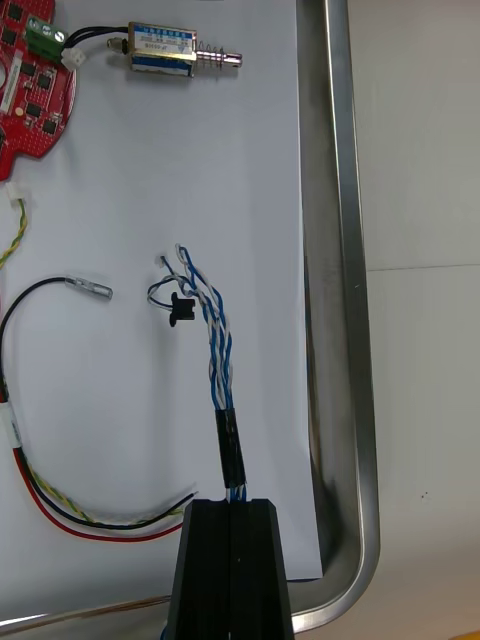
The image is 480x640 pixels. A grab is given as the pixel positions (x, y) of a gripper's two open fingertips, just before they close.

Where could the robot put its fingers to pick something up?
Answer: [[176, 18], [177, 97]]

